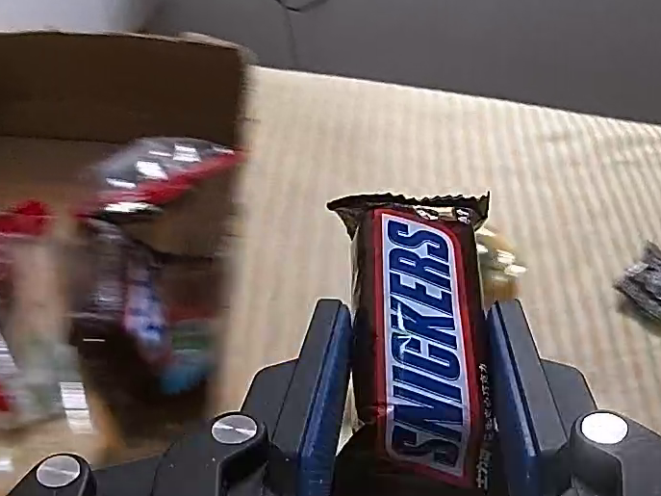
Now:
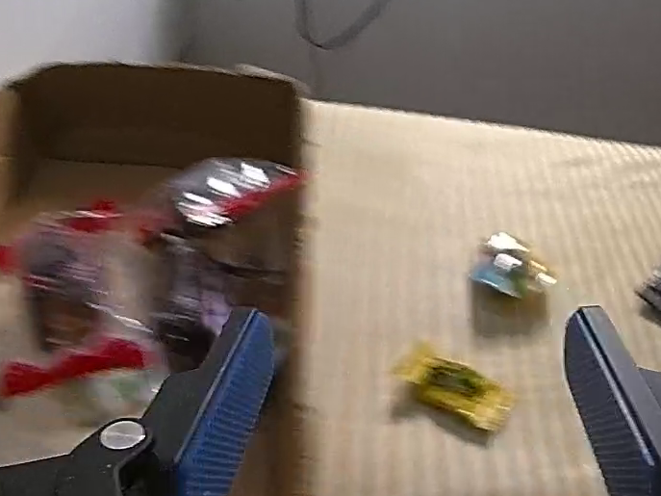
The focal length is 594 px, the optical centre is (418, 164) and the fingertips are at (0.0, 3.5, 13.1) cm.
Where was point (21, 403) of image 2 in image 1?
out of view
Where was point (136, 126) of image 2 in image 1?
[77, 99]
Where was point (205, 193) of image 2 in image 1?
[131, 177]
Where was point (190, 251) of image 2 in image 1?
[118, 240]
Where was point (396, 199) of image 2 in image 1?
[350, 179]
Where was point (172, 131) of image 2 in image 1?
[116, 104]
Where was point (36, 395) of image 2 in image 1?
out of view
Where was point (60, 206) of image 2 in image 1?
out of view
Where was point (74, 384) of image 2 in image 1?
out of view
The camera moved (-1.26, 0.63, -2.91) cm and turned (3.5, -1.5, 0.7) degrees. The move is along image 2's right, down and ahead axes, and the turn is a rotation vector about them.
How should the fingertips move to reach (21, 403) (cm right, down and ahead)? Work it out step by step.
In image 1: out of view, so can't triangulate
Estimated depth ≈ 15.2 cm
Right of the camera ≈ -13.1 cm
Down from the camera ≈ 7.9 cm
From the fingertips = (right, down, depth) - fingertips = (-13.1, 7.9, 15.2) - (0.0, 3.5, 13.1) = (-13.1, 4.4, 2.1) cm
Between the fingers? no
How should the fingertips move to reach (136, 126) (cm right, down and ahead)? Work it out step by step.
In image 1: (77, 99)
Lens distortion: too large to triangulate
Estimated depth ≈ 30.6 cm
Right of the camera ≈ -15.8 cm
Down from the camera ≈ -2.1 cm
From the fingertips = (right, down, depth) - fingertips = (-15.8, -2.1, 30.6) - (0.0, 3.5, 13.1) = (-15.8, -5.6, 17.5) cm
Between the fingers? no
